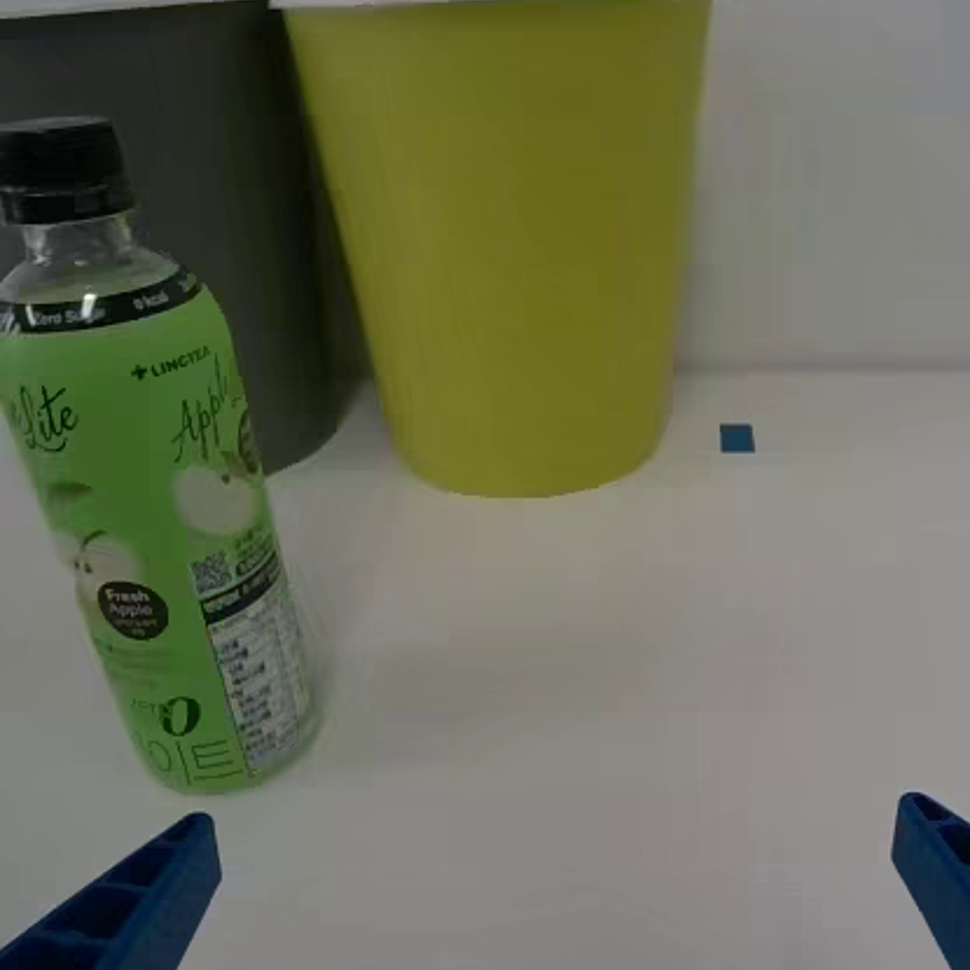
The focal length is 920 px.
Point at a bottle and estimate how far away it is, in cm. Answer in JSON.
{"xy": [127, 405], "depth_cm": 23.7}
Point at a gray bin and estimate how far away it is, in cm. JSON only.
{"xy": [209, 125], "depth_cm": 40.5}
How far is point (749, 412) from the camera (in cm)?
56.2
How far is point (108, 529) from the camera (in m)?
0.25
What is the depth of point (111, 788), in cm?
31.7
